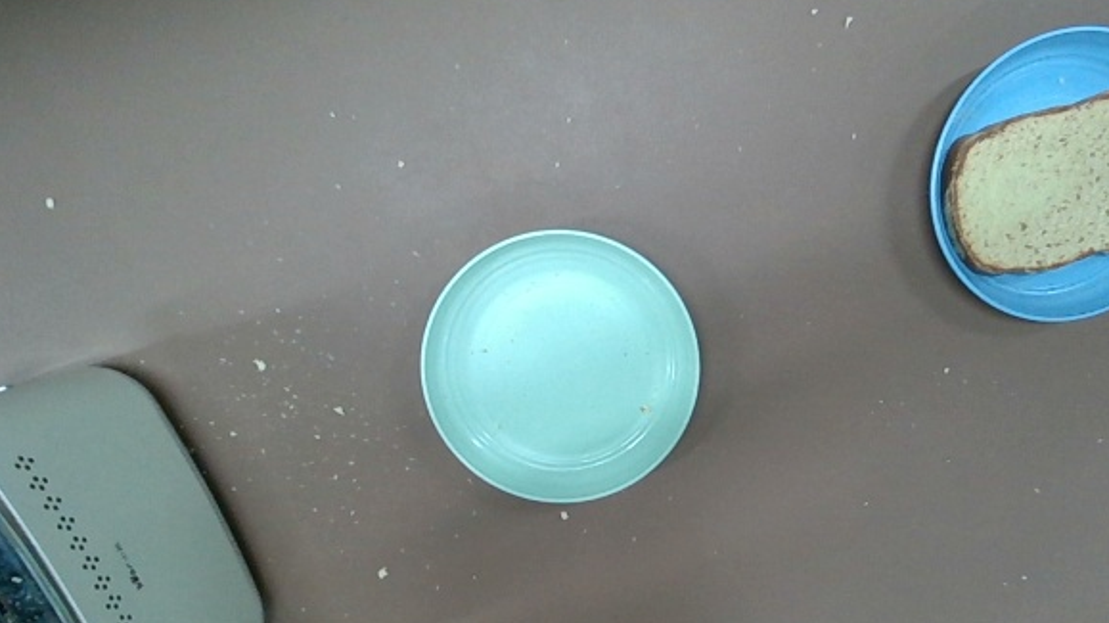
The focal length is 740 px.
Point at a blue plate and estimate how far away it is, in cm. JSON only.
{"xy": [1071, 64], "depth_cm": 51.0}
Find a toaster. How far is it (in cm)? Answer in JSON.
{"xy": [127, 600], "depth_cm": 43.6}
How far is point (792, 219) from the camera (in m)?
0.537
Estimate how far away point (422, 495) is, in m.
0.573
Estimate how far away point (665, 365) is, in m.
0.546
